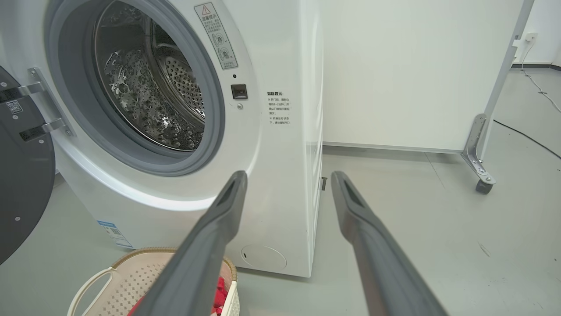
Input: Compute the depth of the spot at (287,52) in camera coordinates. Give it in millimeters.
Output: 247
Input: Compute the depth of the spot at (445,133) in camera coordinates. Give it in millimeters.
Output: 820
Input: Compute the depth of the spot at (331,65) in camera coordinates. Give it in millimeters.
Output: 787
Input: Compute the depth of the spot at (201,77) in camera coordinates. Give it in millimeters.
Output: 298
